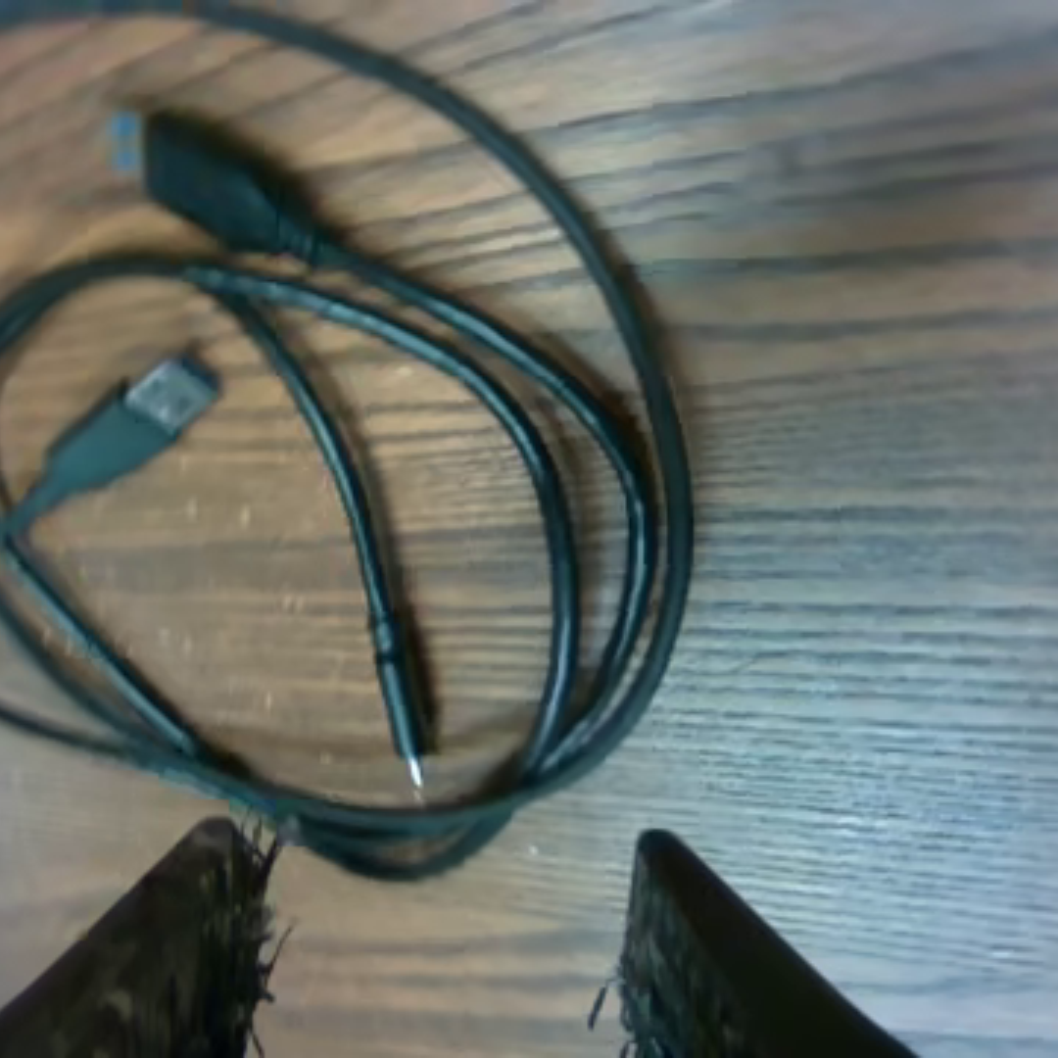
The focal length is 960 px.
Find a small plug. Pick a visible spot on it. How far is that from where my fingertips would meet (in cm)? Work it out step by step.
Where the fingertips would meet: at (453, 874), depth: about 9.5 cm
Small plug: at (207, 174), depth: about 15.3 cm
Forward = object depth - fingertip depth = 15.3 - 9.5 = 5.8 cm
Right of the fingertips: about -4.0 cm
Down from the fingertips: about -9.1 cm
Straight-line distance = sqrt(forward^2 + right^2 + down^2) = sqrt(5.8^2 + (-4.0)^2 + (-9.1)^2) = 11.5 cm
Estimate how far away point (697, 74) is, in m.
0.132
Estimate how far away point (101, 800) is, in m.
0.244
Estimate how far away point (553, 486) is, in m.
0.158
